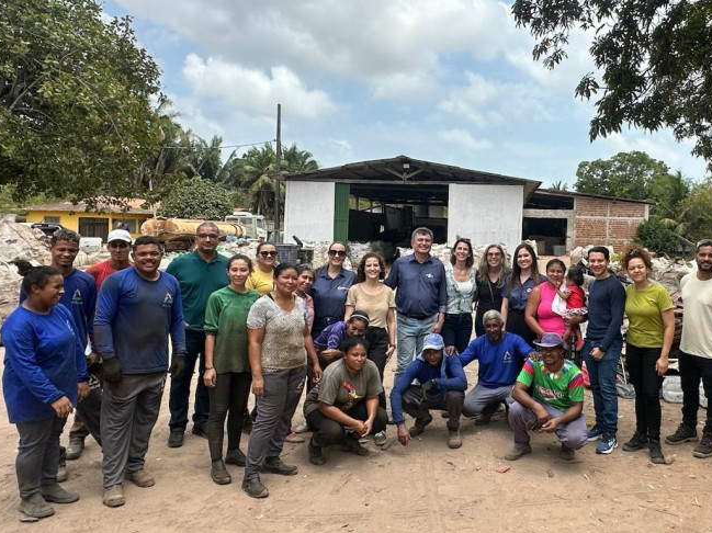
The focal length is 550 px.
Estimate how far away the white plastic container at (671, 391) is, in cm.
605.1
